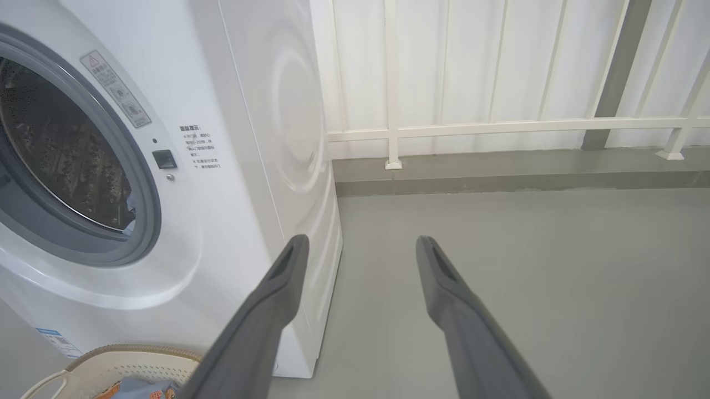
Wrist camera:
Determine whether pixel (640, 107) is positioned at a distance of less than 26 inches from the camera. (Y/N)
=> N
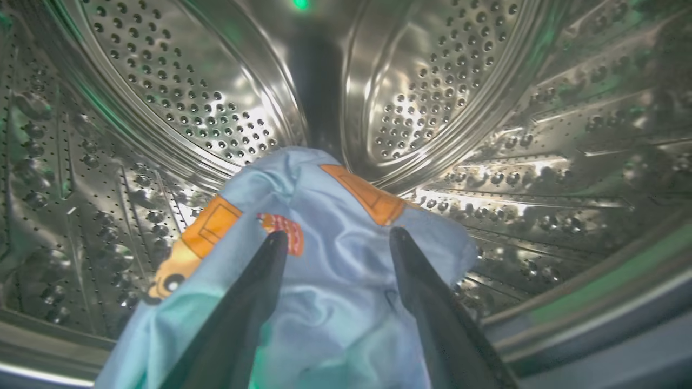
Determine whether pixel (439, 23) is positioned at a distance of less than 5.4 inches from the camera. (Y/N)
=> N
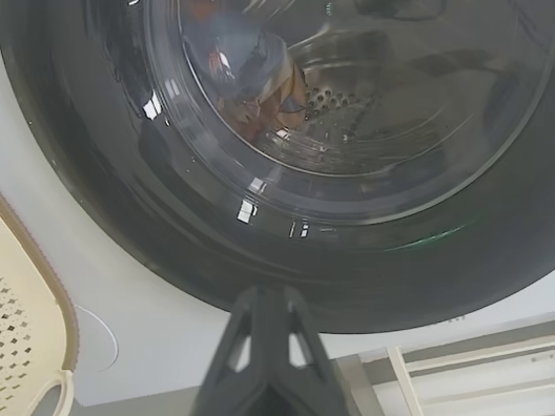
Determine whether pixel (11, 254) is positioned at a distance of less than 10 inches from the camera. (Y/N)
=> N
